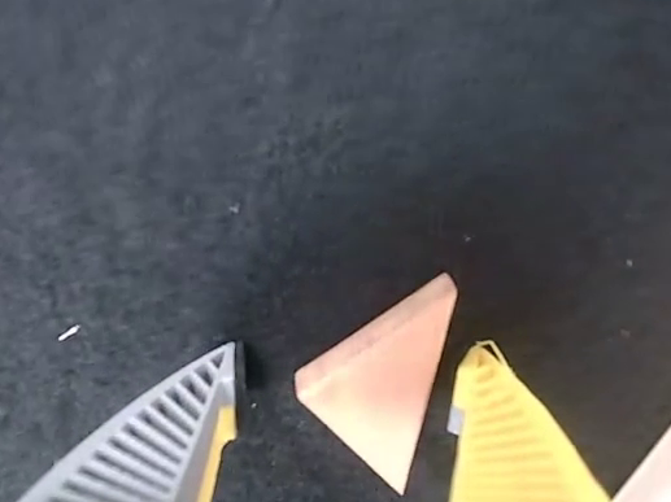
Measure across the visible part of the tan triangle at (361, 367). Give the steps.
Actual size ≈ 2.2 cm
Edge pixels: (320, 356), (431, 386)
Size in pixels = √((431 − 320)² + (386 − 356)²) = 115 px
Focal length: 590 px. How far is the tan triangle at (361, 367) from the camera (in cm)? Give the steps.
Depth = focal length × actual size ÷ size in pixels = 590 × 2.2 ÷ 115 = 11.3 cm
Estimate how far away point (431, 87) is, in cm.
8.7
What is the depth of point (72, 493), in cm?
8.5
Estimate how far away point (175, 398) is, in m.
0.106
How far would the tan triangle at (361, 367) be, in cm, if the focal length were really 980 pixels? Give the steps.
Depth = focal length × actual size ÷ size in pixels = 980 × 2.2 ÷ 115 = 18.7 cm
